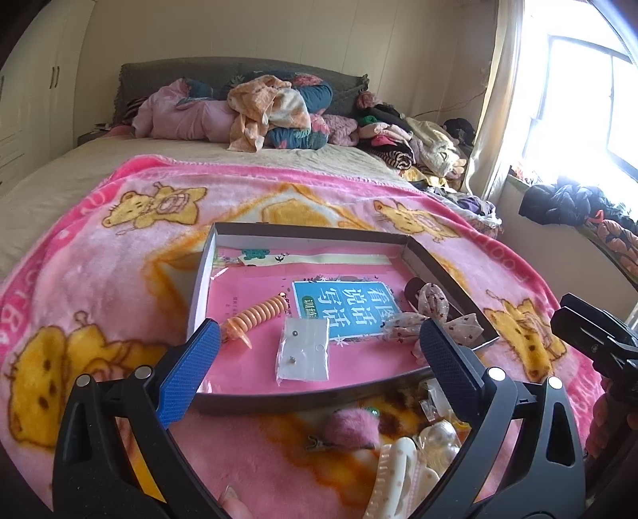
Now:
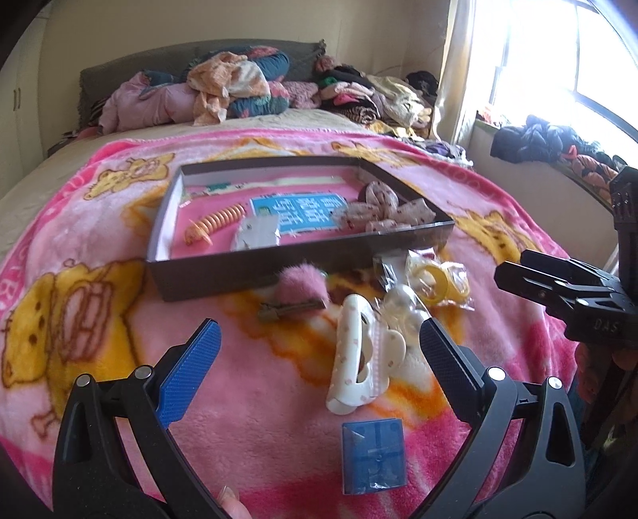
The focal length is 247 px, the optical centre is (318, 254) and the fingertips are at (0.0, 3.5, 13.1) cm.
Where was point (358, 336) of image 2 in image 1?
[401, 478]
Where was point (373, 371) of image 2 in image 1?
[407, 504]
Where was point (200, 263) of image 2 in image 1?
[249, 400]
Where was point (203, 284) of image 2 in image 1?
[248, 410]
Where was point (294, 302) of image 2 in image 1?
[346, 446]
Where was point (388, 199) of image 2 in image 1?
[440, 307]
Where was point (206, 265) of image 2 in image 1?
[255, 401]
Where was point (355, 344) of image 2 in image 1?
[398, 486]
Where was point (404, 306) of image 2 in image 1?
[443, 443]
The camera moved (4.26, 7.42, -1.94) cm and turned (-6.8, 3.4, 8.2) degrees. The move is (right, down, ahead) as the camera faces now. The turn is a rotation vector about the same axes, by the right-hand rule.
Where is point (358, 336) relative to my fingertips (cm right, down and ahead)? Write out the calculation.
Match in image 1: (401, 478)
Lens distortion: too large to triangulate
Depth by eye ~ 14.1 cm
Right of the camera ~ 2.4 cm
Down from the camera ~ 4.9 cm
From the fingertips = (right, down, depth) - fingertips = (2.4, 4.9, 14.1) - (0.0, 3.5, 13.1) = (2.4, 1.4, 1.0) cm
Is that point where the fingertips would close? maybe
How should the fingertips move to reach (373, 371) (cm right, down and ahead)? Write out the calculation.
Match in image 1: (407, 504)
Lens distortion: too large to triangulate
Depth by eye ~ 12.7 cm
Right of the camera ~ 3.1 cm
Down from the camera ~ 6.7 cm
From the fingertips = (right, down, depth) - fingertips = (3.1, 6.7, 12.7) - (0.0, 3.5, 13.1) = (3.1, 3.2, -0.4) cm
Is that point where the fingertips would close? no
